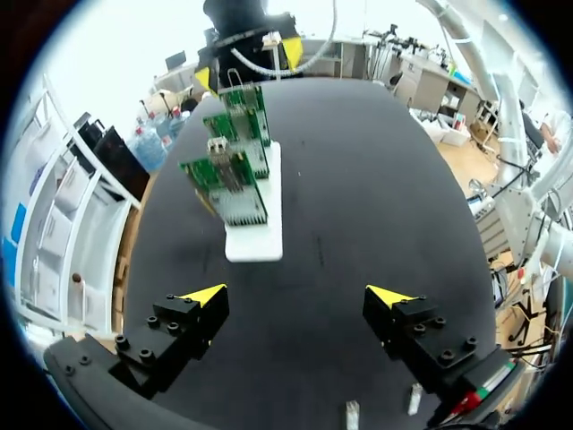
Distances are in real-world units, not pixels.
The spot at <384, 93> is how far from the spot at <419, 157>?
Best guess: 33.4 centimetres.
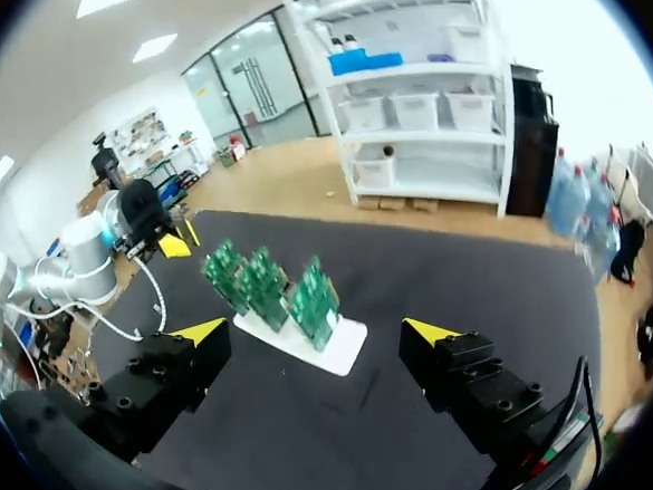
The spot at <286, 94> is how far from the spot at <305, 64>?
Best guess: 61.3 centimetres.
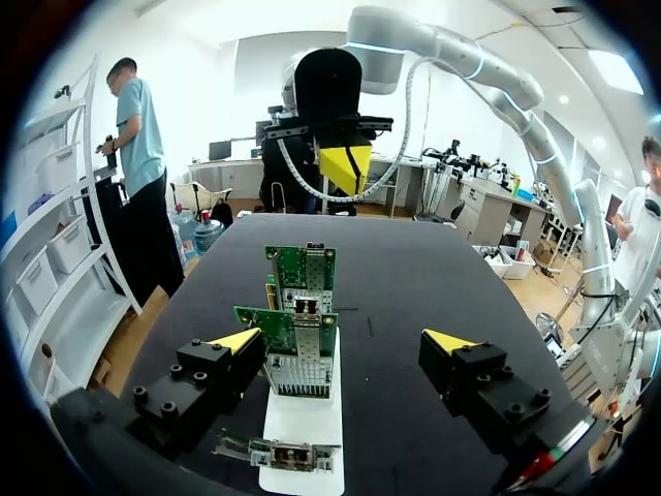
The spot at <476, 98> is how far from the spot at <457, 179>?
Best guess: 163.6 centimetres.
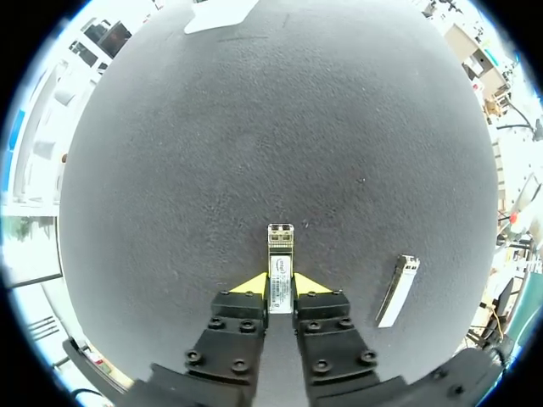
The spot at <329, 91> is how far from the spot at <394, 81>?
Best guess: 7.6 centimetres.
